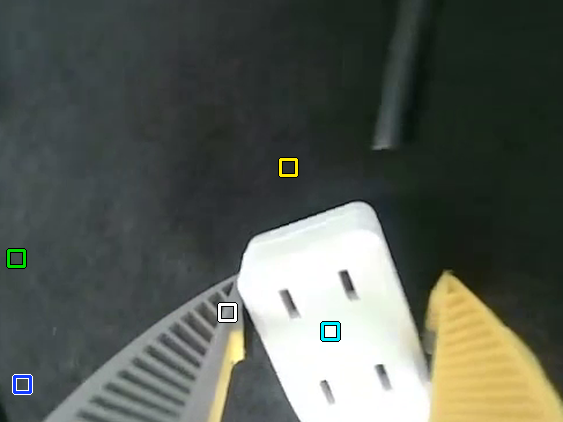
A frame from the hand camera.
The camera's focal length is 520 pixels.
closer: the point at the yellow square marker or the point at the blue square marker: the point at the yellow square marker
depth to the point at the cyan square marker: 0.108 m
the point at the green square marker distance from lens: 0.128 m
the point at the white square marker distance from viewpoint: 0.110 m
